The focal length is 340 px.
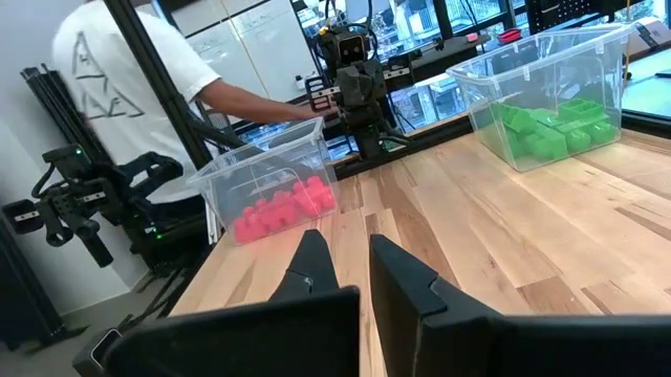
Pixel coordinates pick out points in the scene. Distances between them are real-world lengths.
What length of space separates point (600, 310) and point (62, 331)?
3496 millimetres

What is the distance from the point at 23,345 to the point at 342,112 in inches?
128.86

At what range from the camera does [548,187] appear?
431 mm

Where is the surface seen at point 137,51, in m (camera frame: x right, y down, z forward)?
(-0.405, -0.273, 0.669)

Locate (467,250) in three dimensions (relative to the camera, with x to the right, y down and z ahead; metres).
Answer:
(0.140, 0.069, 0.381)

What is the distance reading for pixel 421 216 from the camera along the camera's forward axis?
0.490m

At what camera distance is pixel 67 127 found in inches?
95.35

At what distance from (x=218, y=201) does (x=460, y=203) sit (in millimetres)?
404

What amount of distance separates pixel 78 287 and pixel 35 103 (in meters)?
1.486

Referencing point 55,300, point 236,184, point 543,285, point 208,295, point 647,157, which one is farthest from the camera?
point 55,300

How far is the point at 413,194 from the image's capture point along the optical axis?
563mm

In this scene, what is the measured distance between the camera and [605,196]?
375 mm

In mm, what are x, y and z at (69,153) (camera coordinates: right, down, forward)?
(-554, -73, 684)

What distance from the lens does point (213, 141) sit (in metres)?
0.744

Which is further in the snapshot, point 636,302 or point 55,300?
point 55,300

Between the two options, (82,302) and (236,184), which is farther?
(82,302)

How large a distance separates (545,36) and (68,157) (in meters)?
0.937

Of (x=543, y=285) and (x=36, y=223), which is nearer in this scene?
(x=543, y=285)

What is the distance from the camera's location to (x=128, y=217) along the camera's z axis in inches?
30.72

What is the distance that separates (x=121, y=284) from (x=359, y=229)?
3047 millimetres

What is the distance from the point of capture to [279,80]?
10.545 feet

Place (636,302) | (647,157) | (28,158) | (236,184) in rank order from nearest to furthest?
(636,302), (647,157), (236,184), (28,158)

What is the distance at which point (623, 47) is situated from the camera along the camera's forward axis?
0.397m
